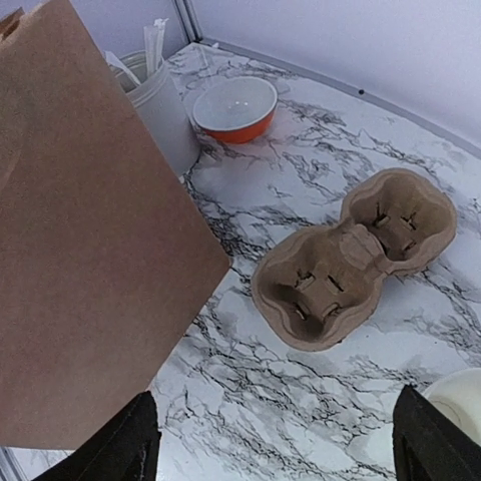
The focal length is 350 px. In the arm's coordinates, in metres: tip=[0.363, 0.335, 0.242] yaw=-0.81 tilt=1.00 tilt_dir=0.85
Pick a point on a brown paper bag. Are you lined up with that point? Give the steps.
Brown paper bag: at (92, 261)
Spot straight below the gripper: (308, 420)
Error right in the image ≈ -0.131 m
Error up in the image ≈ 0.093 m
Image right, in the arm's axes = (cos(yaw), sin(yaw)) = (cos(-0.81), sin(-0.81)) = (0.689, -0.724)
Image up, in the arm's axes = (-sin(yaw), cos(yaw)) = (0.724, 0.689)
Move = error right × image right + error up × image up = -0.131 × (0.689, -0.724) + 0.093 × (0.724, 0.689) = (-0.023, 0.159) m
Target = tip + move = (0.363, 0.335) + (-0.023, 0.159) = (0.340, 0.494) m
Length of the move = √((-0.023)² + 0.159²) = 0.161 m
Lined up (within 0.02 m)? 0.161 ≥ 0.02, so no
